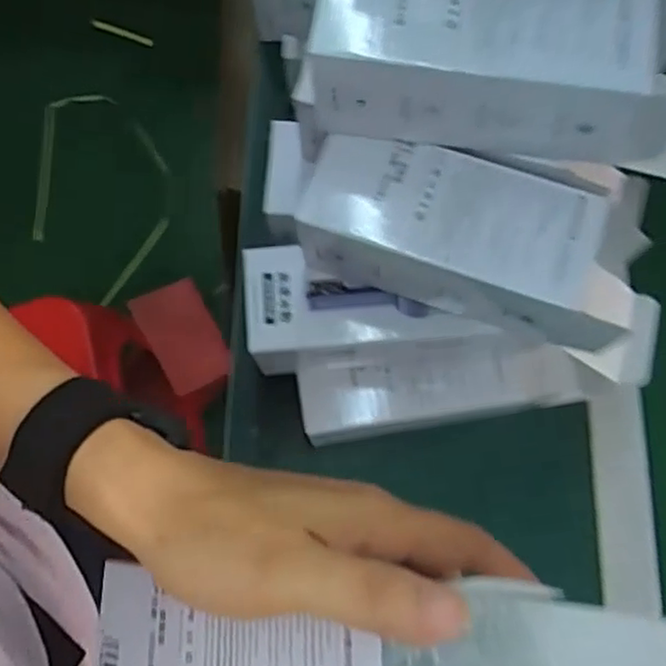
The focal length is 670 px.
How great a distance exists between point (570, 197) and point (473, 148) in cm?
5.9

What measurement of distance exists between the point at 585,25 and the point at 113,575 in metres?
0.34

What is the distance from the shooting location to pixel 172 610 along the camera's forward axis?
0.917ft

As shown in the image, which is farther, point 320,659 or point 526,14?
point 526,14

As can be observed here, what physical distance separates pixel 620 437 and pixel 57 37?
194.7 centimetres

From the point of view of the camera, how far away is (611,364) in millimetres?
443

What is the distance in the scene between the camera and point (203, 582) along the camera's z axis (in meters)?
0.22

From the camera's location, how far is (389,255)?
0.37 m

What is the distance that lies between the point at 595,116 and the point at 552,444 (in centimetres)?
30.2

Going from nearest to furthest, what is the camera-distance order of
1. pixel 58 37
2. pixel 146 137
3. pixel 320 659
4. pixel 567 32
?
pixel 320 659 < pixel 567 32 < pixel 146 137 < pixel 58 37

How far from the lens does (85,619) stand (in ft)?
1.27

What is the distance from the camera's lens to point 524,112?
337 mm

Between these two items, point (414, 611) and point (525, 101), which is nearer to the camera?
point (414, 611)

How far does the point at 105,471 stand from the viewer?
0.775 ft

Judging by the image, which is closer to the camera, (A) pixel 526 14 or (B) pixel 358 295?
(A) pixel 526 14

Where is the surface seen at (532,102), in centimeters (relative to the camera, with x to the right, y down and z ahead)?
(9.7, -11.2, 32.7)

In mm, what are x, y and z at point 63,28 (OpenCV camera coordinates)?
(-750, -847, 1870)

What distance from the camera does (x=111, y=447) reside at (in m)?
0.24

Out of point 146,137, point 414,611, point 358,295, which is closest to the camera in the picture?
point 414,611

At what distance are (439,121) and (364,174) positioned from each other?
0.169ft

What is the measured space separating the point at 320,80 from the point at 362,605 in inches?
10.14

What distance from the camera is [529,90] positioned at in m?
0.32

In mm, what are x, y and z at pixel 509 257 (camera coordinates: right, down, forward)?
(94, -40, 357)
